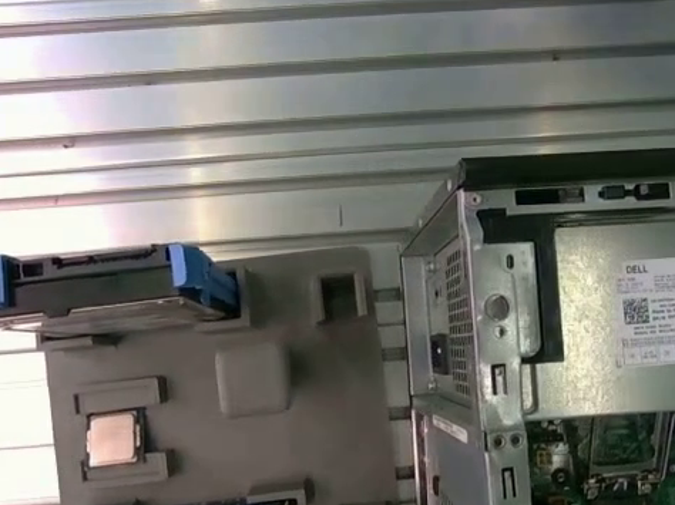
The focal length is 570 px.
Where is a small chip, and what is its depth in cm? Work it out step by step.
Position in the image: (113, 436)
Opposite edges: (87, 439), (140, 439)
Apparent size = 140 - 87 = 53 px
Physical size ≈ 3.4 cm
Distance from the camera = focal length * physical size / apparent size = 570 * 3.4 / 53 = 36.6 cm
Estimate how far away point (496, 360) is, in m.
0.208
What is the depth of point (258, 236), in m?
0.380
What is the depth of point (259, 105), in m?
0.383
